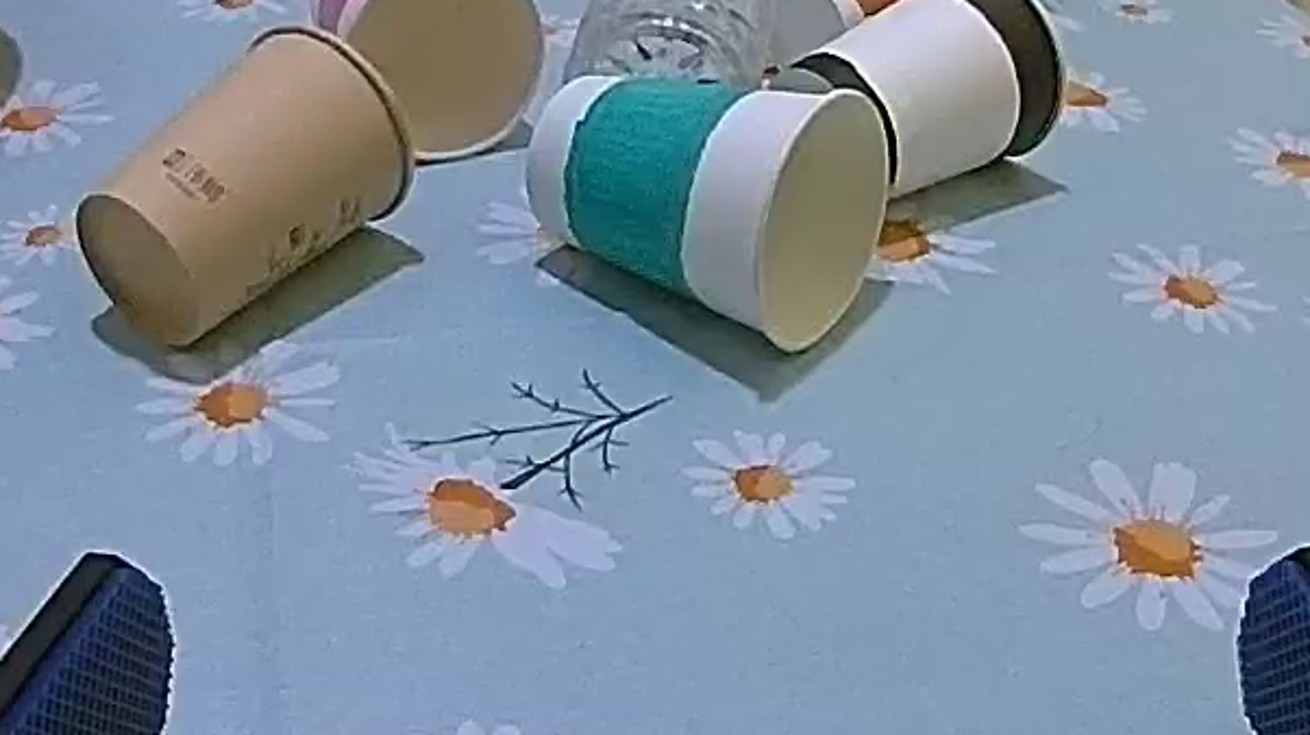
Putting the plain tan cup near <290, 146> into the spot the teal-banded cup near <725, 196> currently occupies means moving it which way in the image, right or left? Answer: right
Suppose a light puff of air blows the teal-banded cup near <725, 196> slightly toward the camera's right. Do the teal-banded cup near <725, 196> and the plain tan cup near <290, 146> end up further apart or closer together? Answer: further apart
